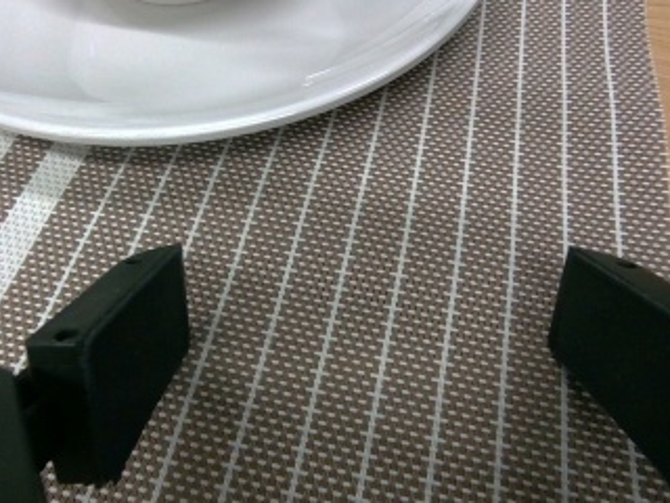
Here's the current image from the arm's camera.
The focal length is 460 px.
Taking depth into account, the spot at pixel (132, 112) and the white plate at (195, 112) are 1.6 cm apart.
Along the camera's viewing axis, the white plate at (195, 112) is 11.4 cm out.
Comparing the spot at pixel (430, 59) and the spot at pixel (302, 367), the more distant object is the spot at pixel (430, 59).
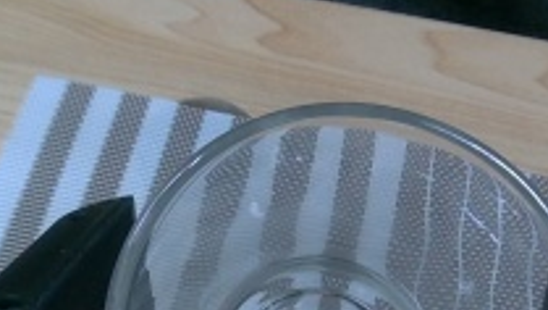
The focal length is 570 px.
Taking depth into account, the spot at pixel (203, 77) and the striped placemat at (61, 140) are 6.1 cm apart.
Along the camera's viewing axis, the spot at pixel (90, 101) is 23.2 cm out.
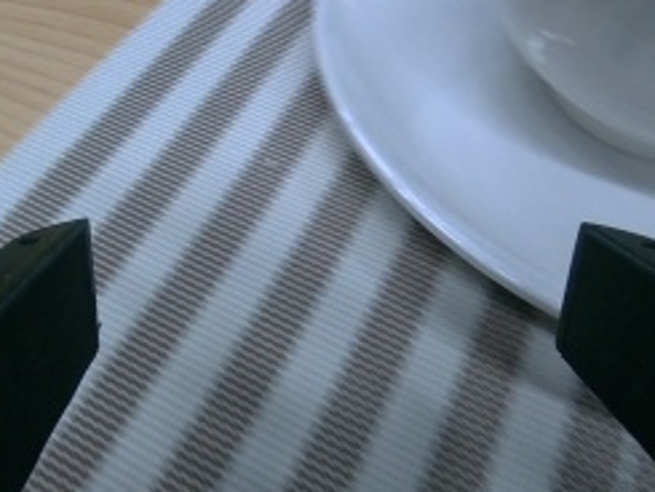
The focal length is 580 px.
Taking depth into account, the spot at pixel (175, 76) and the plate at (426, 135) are 7.6 cm apart.
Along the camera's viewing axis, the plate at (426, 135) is 15.6 cm out.
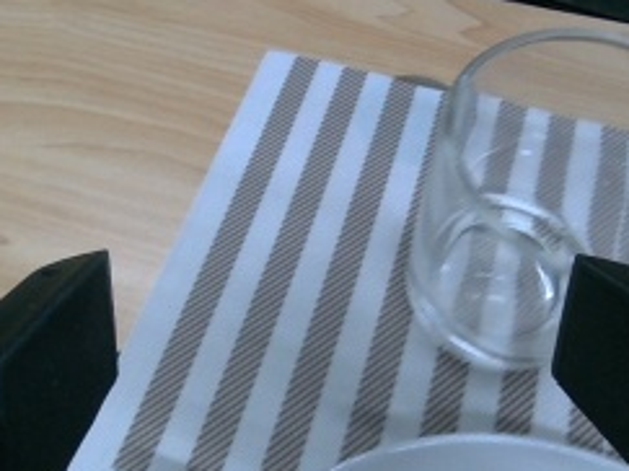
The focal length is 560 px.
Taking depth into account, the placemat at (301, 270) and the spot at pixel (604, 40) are 11.8 cm apart.
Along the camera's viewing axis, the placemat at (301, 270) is 21.0 cm out.
